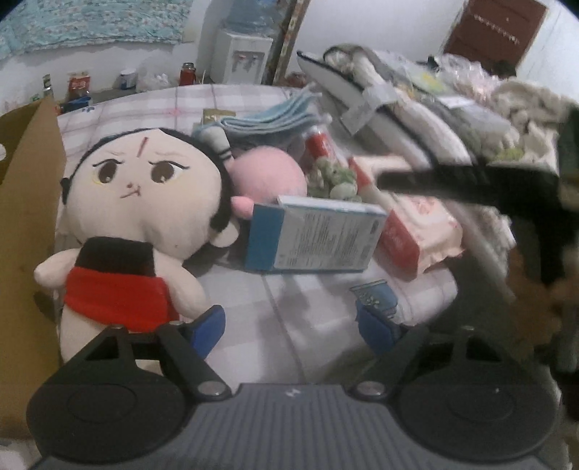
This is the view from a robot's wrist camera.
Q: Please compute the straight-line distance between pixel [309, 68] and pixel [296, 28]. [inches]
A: around 46.4 in
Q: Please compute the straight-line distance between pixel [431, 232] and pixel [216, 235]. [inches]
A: around 9.9 in
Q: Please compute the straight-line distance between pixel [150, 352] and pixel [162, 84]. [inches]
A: around 64.0 in
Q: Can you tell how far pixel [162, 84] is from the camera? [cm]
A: around 120.3 cm
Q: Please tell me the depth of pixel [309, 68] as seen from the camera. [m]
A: around 0.559 m
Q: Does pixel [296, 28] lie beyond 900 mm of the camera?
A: yes
